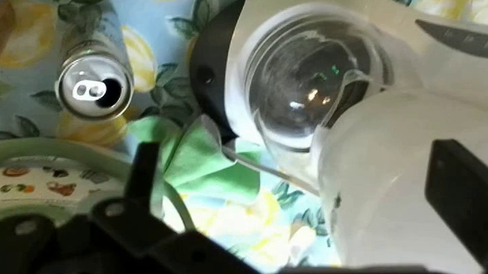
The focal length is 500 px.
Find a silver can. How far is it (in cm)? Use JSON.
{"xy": [95, 80], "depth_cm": 35.8}
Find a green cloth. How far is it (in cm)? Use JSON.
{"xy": [200, 171], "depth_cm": 53.5}
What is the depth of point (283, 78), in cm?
50.6
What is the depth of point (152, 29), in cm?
50.9
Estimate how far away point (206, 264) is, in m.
0.089
